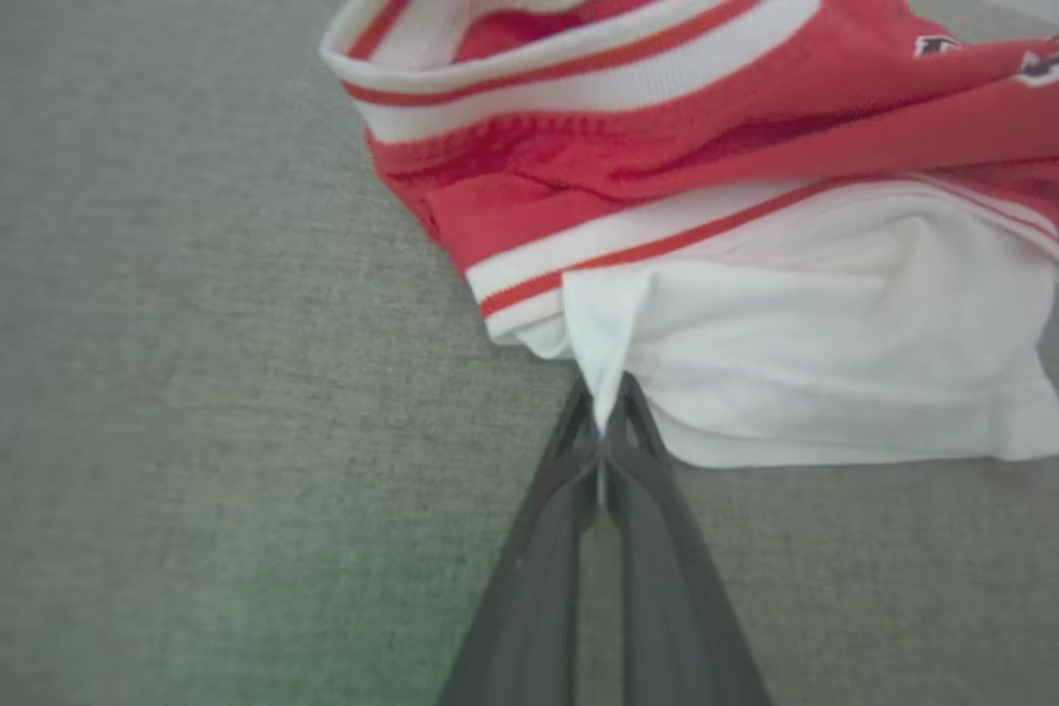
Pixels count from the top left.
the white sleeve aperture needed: 0.06 m.
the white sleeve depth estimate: 0.11 m.
